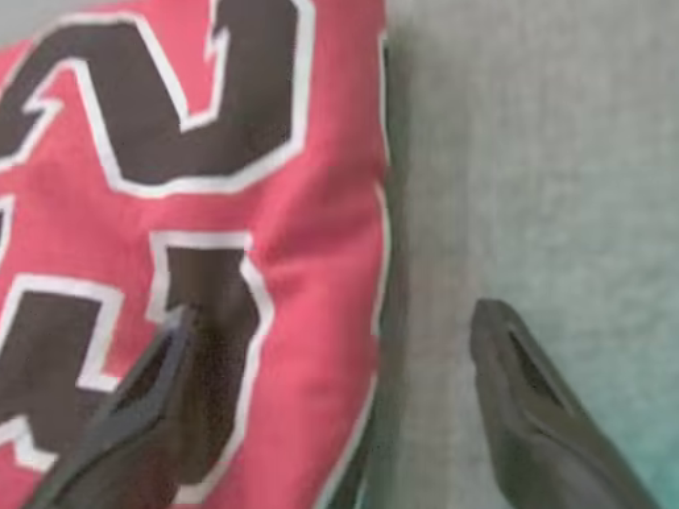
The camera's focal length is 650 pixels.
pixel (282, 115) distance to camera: 10 cm
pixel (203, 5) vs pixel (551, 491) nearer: pixel (551, 491)
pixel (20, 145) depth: 12 cm
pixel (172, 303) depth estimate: 10 cm
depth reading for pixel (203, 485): 9 cm
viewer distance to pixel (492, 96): 12 cm
